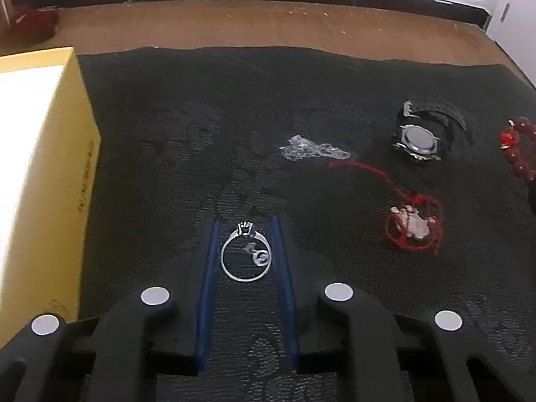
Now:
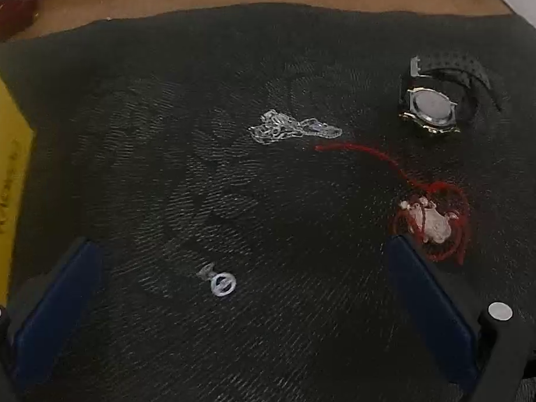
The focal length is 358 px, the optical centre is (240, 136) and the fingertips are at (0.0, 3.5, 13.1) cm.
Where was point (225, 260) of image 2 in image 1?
[263, 241]
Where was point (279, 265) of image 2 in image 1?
[302, 247]
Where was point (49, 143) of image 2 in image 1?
[114, 145]
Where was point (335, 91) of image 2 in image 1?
[344, 123]
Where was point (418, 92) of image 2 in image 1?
[408, 128]
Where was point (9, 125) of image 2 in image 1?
[88, 128]
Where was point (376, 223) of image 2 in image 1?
[373, 222]
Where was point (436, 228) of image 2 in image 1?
[417, 227]
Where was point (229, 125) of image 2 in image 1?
[263, 144]
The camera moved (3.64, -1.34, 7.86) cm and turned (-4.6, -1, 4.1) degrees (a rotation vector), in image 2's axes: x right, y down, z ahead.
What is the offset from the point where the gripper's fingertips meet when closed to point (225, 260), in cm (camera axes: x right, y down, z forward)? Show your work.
Match in image 1: (263, 241)
Lens distortion: small
With the camera's turn undone = (263, 241) rotated by (4.6, 1, -4.1) degrees = (275, 209)
Parallax in y = 209 - 260 = -51 px
Pixels from centre = 209 - 136 = 73 px
Depth = (focal length * move down - pixels from centre * move ahead) / parallax = (358 * (-1.34) - 73 * 7.86) / (-51) = (-479.72 - 573.78) / (-51) = -1053.5 / (-51) = 20.7 cm
Right of the camera ≈ -0.9 cm
Down from the camera ≈ 7.5 cm
Offset = (right, down, depth) - fingertips = (-0.9, 7.5, 20.7) - (0.0, 3.5, 13.1) = (-0.9, 4.0, 7.6) cm
Between the fingers? no
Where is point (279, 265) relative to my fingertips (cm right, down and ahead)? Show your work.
Match in image 1: (302, 247)
Lens distortion: small
With the camera's turn undone = (302, 247) rotated by (4.6, 1, -4.1) degrees = (314, 212)
Parallax in y = 212 - 265 = -53 px
Pixels from centre = 212 - 136 = 76 px
Depth = (focal length * move down - pixels from centre * move ahead) / parallax = (358 * (-1.34) - 76 * 7.86) / (-53) = (-479.72 - 597.36) / (-53) = -1077.08 / (-53) = 20.3 cm
Right of the camera ≈ 2.3 cm
Down from the camera ≈ 7.8 cm
Offset = (right, down, depth) - fingertips = (2.3, 7.8, 20.3) - (0.0, 3.5, 13.1) = (2.3, 4.3, 7.2) cm
Between the fingers? no
